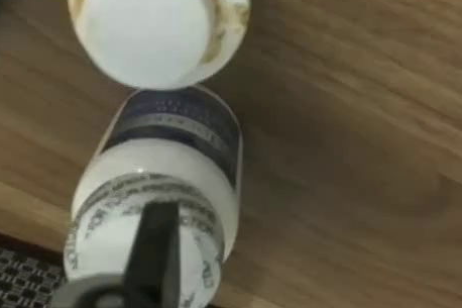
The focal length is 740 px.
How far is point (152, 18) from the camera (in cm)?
14.9
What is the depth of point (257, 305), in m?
0.287
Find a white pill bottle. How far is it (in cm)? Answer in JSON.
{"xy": [167, 157], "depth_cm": 19.6}
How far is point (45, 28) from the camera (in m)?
0.250
